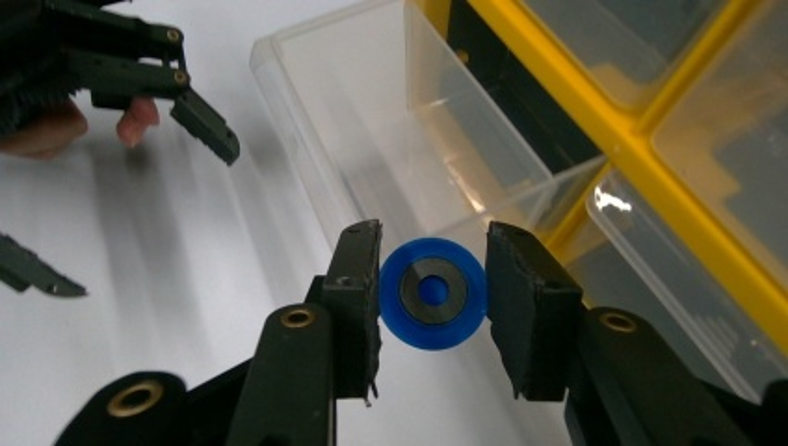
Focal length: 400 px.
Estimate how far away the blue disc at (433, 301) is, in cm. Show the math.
True size ≈ 2.4 cm
Endpoints: (433, 238), (433, 348)
Apparent size = 348 − 238 = 110 px
Depth = focal length × true size / apparent size = 400 × 2.4 / 110 = 8.7 cm
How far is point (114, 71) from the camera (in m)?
0.19
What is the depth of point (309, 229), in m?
0.25
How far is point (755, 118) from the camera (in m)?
0.10
